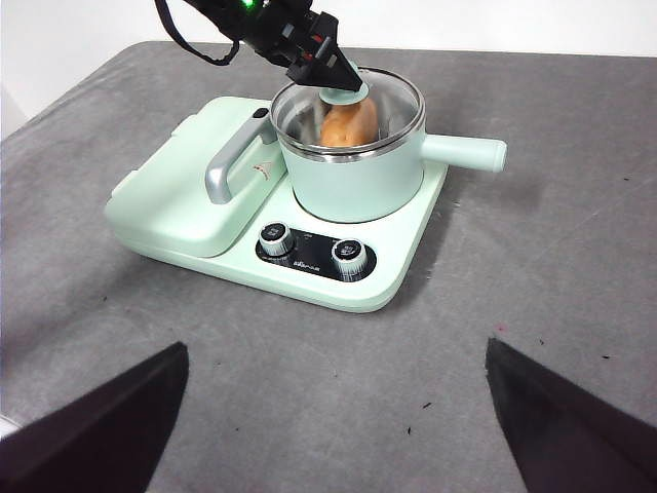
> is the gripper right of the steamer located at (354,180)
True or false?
False
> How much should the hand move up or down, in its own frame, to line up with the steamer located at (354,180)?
Move 31 mm down.
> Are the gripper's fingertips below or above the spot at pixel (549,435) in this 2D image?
The gripper's fingertips appear above the spot at pixel (549,435) in the 2D image.
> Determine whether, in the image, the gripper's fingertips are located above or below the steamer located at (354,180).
In the image, the gripper's fingertips are below the steamer located at (354,180).
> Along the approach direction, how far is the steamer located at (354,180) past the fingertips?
335 mm or so.
